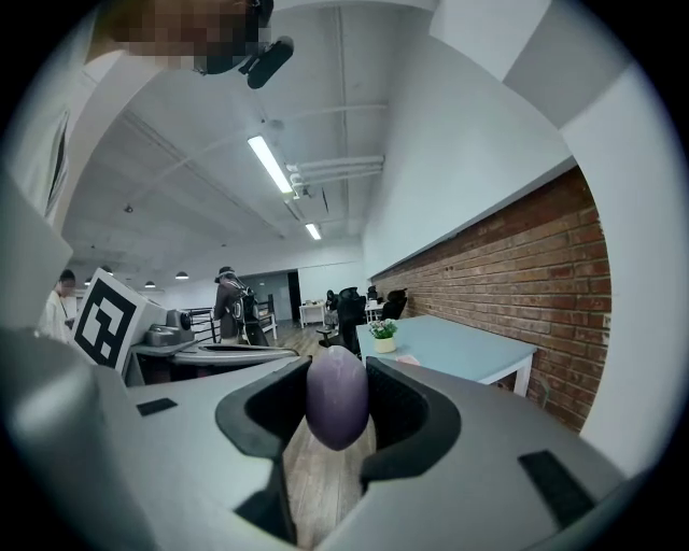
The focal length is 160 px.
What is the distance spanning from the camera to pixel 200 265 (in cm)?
421.6

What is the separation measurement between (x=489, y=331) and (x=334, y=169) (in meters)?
2.428

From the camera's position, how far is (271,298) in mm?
4992

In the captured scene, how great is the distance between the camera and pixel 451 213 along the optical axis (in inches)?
34.29

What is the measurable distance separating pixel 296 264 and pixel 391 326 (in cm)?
456.7

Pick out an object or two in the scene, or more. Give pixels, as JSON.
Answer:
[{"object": "brick wall", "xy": [518, 269]}]

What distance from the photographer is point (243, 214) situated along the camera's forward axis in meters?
3.494

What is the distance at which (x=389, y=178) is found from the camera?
1.856 m

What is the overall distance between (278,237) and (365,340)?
4.925m

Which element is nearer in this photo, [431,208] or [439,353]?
[439,353]

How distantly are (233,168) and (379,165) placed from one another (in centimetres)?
227.6

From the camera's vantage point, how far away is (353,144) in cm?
191.6

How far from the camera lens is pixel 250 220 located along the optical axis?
383.3 cm

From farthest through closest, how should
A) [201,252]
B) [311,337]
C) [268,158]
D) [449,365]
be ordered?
[201,252], [311,337], [268,158], [449,365]

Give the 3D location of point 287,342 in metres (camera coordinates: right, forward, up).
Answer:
(-1.252, 3.490, -1.520)

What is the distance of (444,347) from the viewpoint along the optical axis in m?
0.761

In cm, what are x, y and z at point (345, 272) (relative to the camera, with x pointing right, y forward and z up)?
(8.6, 512.0, 13.1)

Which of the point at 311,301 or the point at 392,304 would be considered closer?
the point at 392,304
